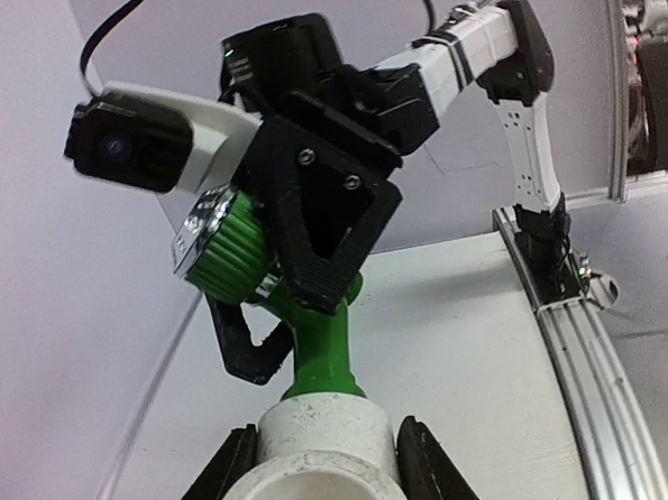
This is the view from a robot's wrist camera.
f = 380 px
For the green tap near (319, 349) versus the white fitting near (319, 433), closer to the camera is the white fitting.
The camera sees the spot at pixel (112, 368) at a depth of 62 centimeters.
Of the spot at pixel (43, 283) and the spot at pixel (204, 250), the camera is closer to the spot at pixel (204, 250).
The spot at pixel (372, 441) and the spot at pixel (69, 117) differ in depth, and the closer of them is the spot at pixel (372, 441).
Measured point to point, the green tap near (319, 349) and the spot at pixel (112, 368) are 68 centimeters apart.
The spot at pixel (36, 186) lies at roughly 52 centimeters from the camera.
